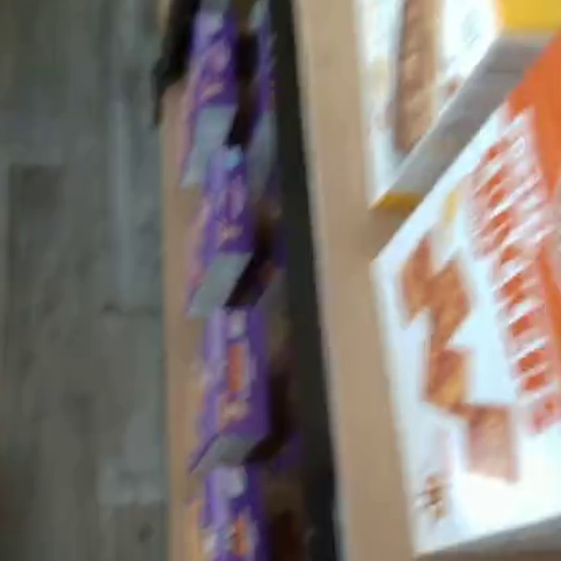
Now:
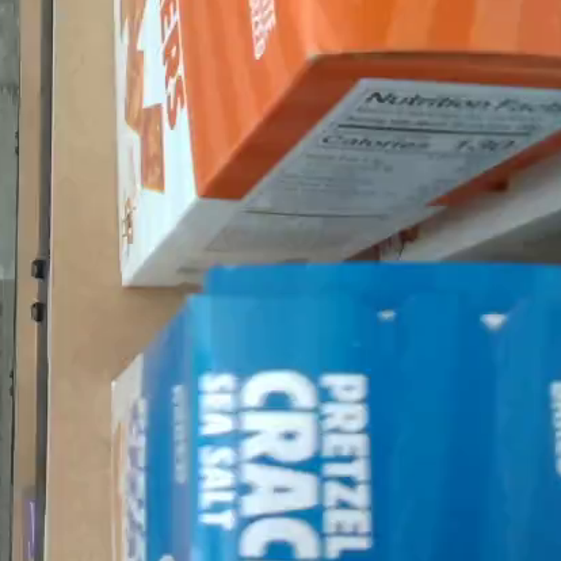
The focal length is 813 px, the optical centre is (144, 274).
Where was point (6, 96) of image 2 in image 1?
[148, 320]
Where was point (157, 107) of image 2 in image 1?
[501, 403]
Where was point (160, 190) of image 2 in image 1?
[508, 480]
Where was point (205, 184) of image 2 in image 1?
out of view
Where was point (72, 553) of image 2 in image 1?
out of view
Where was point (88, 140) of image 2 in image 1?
[368, 410]
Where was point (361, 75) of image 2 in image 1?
out of view
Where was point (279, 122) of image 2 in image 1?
out of view
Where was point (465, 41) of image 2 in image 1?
out of view
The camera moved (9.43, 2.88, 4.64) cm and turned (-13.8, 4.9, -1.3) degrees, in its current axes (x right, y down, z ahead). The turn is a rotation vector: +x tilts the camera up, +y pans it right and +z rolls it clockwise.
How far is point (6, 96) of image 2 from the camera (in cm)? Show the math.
Match in image 1: (148, 320)
Lens distortion: small
Without the rotation = (148, 320) rotated by (13.8, -4.9, 1.3) degrees = (79, 121)
Shift in x = 79 - 6 = 73 px
Pixels from centre = 79 - 144 = -65 px
Depth = (focal length × move right - pixels from centre × move ahead) / shift = (813 × 9.43 - (-65) × 4.64) / 73 = (7666.59 - (-301.6)) / 73 = 7968.19 / 73 = 109.2 cm
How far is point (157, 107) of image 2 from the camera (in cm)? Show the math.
Match in image 1: (501, 403)
Lens distortion: small
Without the rotation = (501, 403) rotated by (13.8, -4.9, 1.3) degrees = (417, 212)
Shift in x = 417 - 157 = 260 px
Pixels from centre = 417 - 144 = 273 px
Depth = (focal length × move right - pixels from centre × move ahead) / shift = (813 × 9.43 - 273 × 4.64) / 260 = (7666.59 - 1266.72) / 260 = 6399.87 / 260 = 24.6 cm
